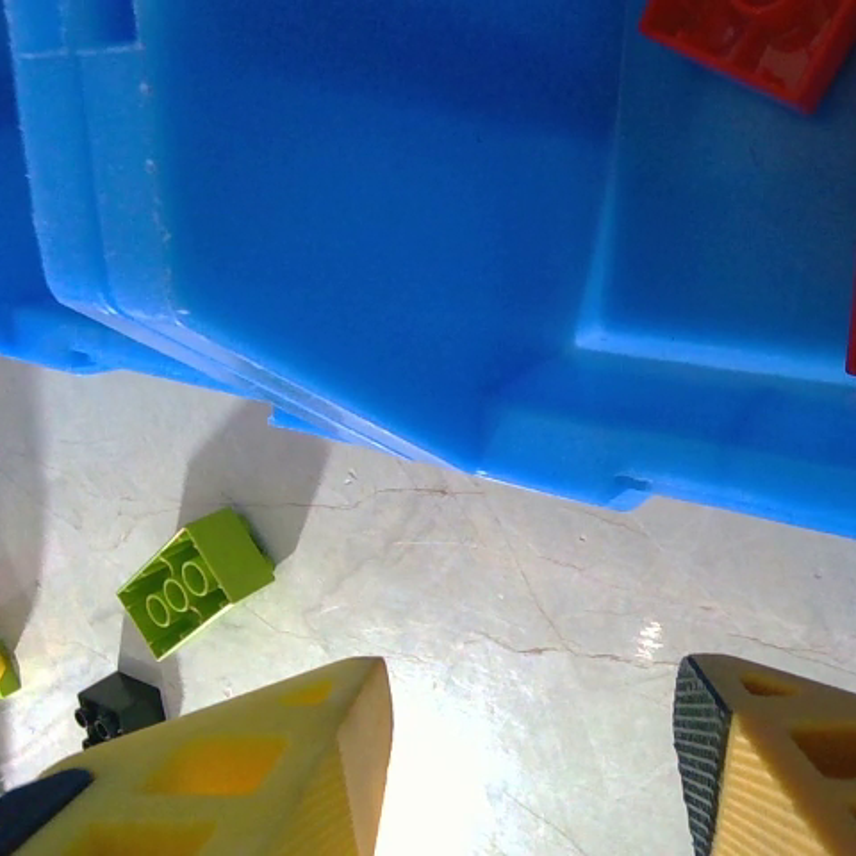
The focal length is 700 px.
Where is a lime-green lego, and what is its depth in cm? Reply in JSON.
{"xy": [213, 562], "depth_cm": 23.5}
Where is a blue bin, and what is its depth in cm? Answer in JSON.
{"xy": [493, 239], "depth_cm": 11.8}
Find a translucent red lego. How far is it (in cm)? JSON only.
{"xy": [783, 45], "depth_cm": 11.9}
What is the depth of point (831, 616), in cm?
16.1
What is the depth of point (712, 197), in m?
0.15
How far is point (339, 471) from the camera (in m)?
0.23
